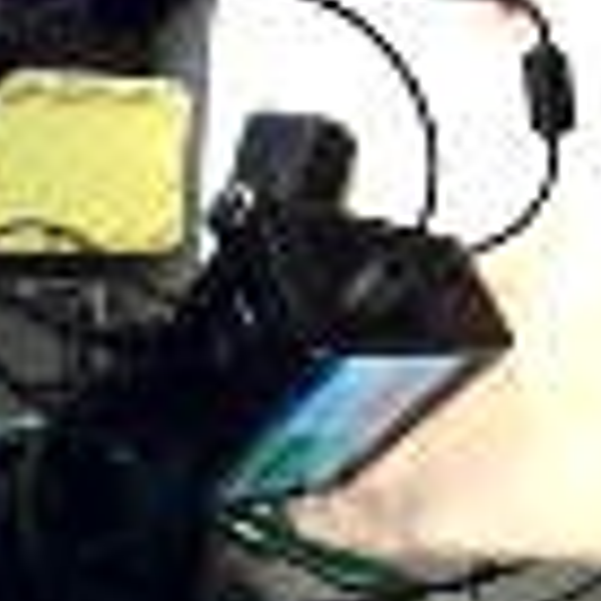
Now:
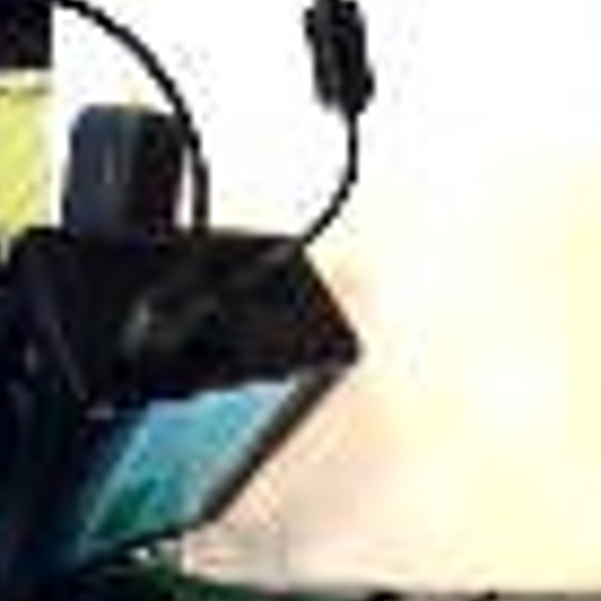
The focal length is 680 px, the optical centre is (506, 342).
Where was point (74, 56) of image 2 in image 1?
[244, 64]
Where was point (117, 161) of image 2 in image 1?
[289, 165]
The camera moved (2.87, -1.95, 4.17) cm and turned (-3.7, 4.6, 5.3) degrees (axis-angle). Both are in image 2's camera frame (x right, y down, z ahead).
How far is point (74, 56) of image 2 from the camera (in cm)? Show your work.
In image 1: (244, 64)
Lens distortion: too large to triangulate
Depth ≈ 35.0 cm
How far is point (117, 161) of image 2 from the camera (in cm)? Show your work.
In image 1: (289, 165)
Lens distortion: too large to triangulate
Depth ≈ 27.0 cm
